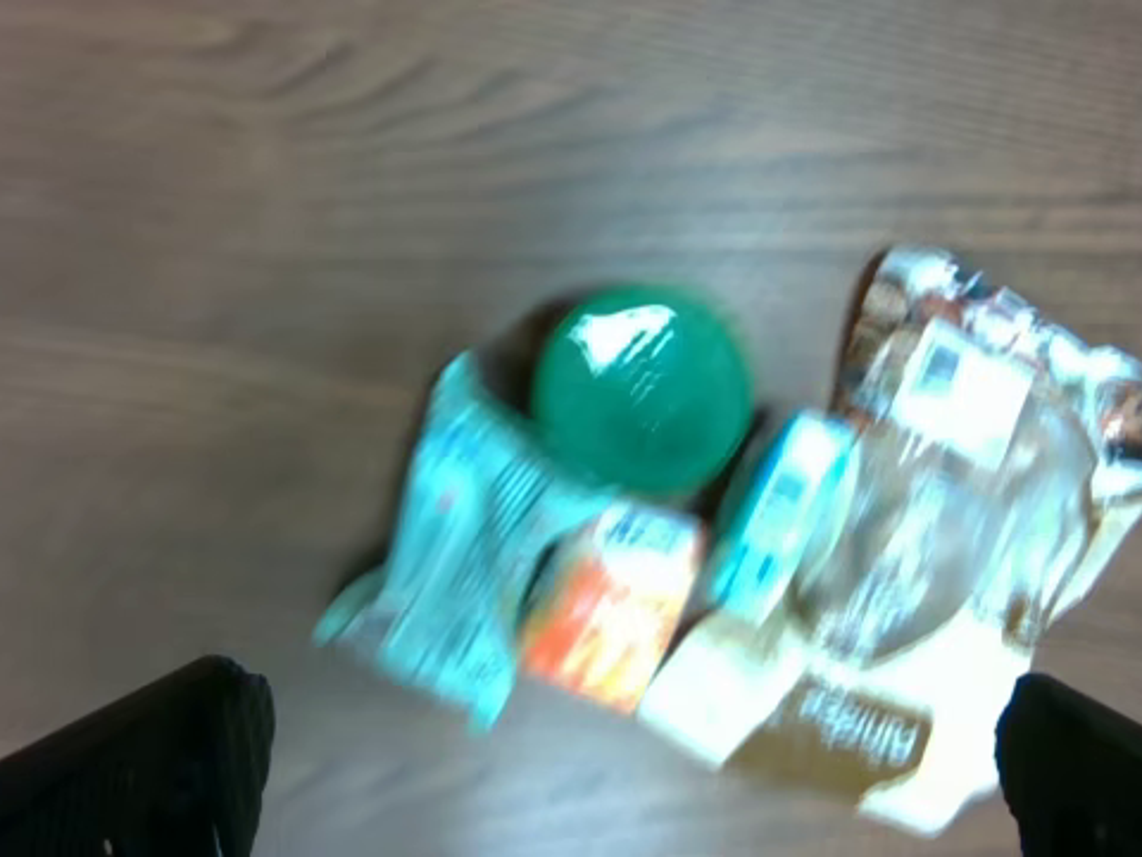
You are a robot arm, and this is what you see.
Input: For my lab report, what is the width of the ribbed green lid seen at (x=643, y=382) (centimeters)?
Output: Just about 6.4cm.
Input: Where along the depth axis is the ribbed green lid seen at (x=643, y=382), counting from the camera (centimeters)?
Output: Its depth is about 22.9cm.
